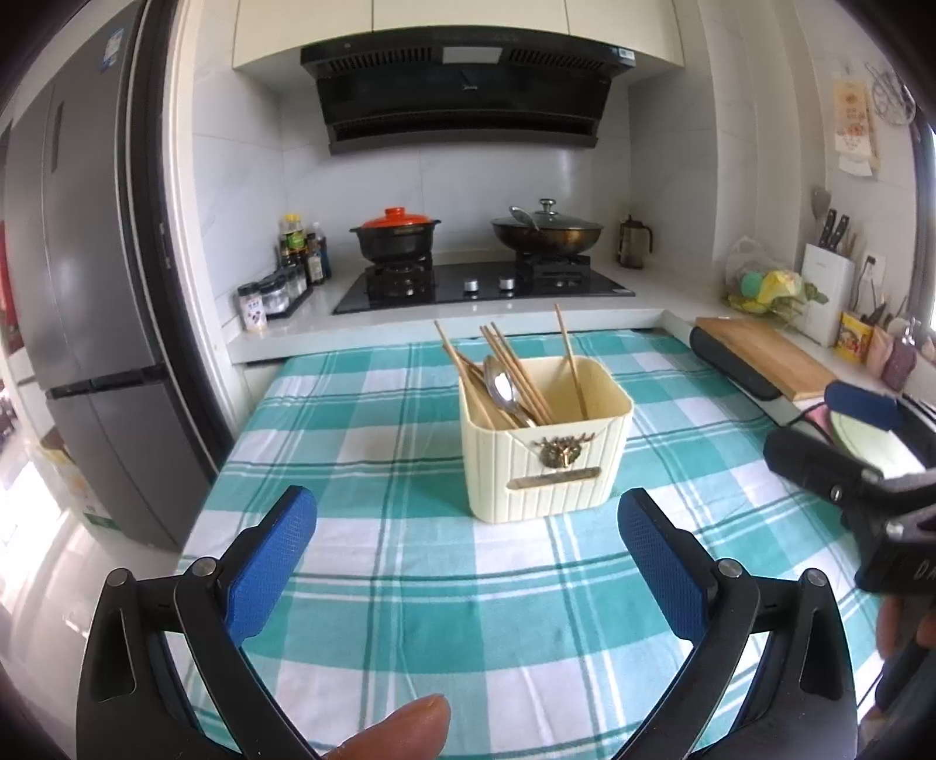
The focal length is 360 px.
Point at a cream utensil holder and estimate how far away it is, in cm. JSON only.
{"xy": [512, 481], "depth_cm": 33.2}
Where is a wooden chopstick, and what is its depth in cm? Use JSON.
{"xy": [570, 355], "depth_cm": 40.9}
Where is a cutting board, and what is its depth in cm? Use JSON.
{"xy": [749, 341], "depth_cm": 54.9}
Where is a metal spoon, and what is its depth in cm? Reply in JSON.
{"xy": [498, 383], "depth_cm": 37.5}
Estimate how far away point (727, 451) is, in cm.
41.8
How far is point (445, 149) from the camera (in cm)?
103.4
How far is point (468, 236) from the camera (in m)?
1.198
